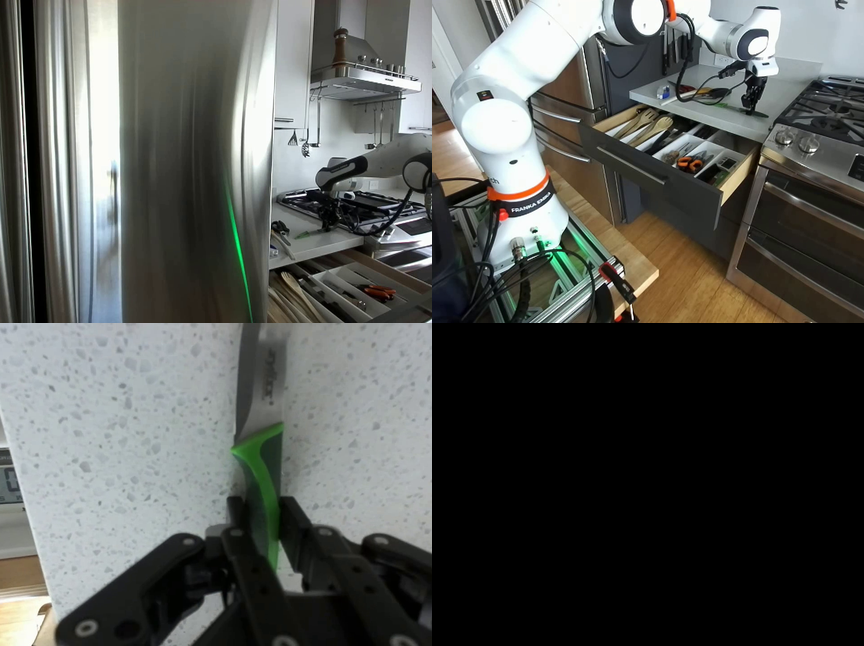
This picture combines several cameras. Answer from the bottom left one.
<question>From the camera, how far is the timer at (4, 479)? In centimeters, please. Digits only.</question>
<answer>28.1</answer>
<question>Which would the camera see as farther away: the spot at pixel (0, 599) or the speckled white countertop at (134, 435)?</question>
<answer>spot at pixel (0, 599)</answer>
<question>Does the knife at (253, 450) or the spot at pixel (29, 608) sit farther from the camera?</question>
<answer>spot at pixel (29, 608)</answer>
<question>What's the extra depth of the spot at pixel (397, 469) beyond the spot at pixel (94, 409)? In centimeters, please. Digits only.</question>
<answer>4.2</answer>
